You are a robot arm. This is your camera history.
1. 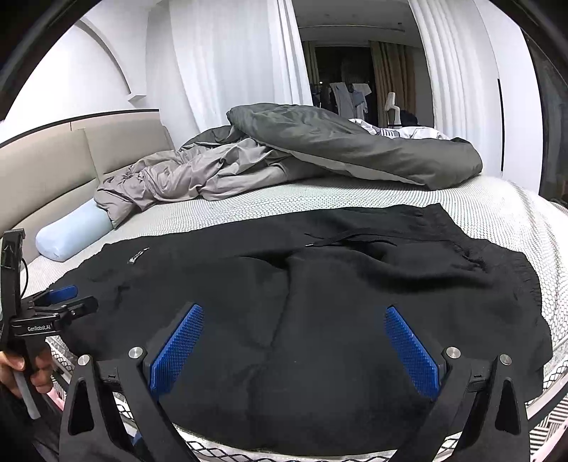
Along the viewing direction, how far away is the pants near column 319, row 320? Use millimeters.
~169 mm
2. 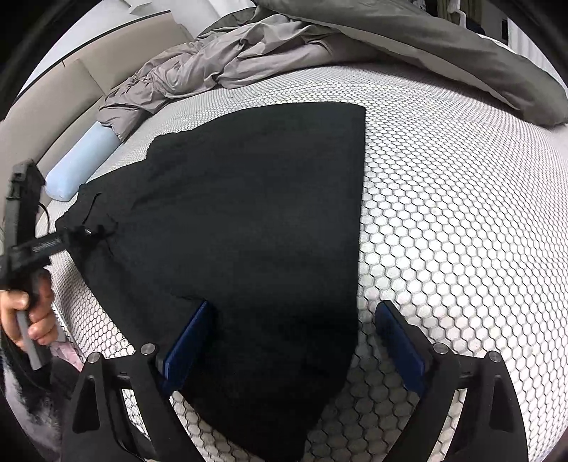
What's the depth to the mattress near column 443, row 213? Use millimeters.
~148 mm
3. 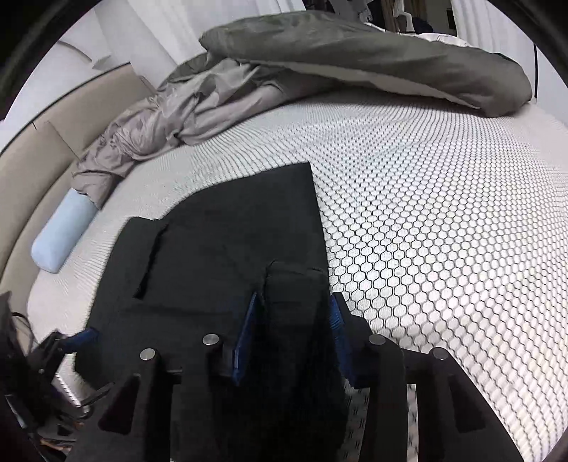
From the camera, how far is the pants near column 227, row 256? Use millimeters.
~181 mm
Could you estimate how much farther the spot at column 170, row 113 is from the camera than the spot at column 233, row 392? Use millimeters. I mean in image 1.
~1492 mm
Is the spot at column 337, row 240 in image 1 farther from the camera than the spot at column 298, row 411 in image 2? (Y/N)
Y
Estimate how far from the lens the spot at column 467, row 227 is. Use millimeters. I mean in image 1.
~347 mm
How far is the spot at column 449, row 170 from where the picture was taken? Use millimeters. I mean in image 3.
~206 mm
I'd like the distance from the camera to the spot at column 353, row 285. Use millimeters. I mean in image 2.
~130 mm
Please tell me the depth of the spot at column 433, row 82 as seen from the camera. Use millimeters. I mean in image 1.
~1272 mm
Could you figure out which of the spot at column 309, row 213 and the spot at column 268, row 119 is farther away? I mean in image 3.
the spot at column 268, row 119
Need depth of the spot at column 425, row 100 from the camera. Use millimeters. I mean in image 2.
~259 mm
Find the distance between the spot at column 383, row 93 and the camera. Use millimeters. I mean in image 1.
~3317 mm
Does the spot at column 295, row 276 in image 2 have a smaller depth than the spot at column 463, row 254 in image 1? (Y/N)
Y
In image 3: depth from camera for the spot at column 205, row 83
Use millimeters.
~462 mm
